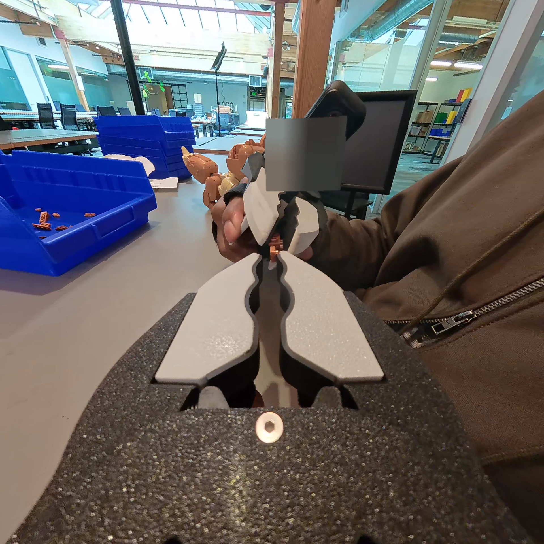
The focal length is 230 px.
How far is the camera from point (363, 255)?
371mm

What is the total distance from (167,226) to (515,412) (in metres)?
0.470

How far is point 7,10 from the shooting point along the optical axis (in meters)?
4.474

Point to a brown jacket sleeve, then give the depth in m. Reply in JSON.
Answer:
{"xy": [441, 235], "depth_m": 0.243}

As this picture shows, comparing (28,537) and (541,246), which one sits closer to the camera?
(28,537)

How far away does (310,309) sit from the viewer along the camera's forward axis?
3.40 inches

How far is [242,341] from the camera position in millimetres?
74

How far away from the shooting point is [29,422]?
0.495 ft

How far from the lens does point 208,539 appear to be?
0.036 m

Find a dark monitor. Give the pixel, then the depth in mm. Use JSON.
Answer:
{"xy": [380, 141], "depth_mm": 784}

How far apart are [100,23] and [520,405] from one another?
307.06 inches

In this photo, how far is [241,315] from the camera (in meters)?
0.083

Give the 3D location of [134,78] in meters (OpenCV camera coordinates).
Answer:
(-0.747, -1.048, 1.237)

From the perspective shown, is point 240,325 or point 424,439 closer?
point 424,439

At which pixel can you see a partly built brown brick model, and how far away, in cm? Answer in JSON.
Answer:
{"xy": [215, 174], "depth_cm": 47.6}

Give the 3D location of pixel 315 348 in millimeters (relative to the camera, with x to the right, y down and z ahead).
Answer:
(14, 24, 72)

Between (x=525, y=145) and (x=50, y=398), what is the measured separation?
18.17 inches

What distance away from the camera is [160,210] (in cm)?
48.1

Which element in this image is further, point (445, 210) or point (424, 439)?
point (445, 210)

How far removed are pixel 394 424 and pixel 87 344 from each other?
0.807ft

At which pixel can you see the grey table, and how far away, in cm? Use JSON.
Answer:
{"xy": [103, 294], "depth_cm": 25.9}

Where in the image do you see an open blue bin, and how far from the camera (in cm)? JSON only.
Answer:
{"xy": [97, 206], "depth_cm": 43.0}
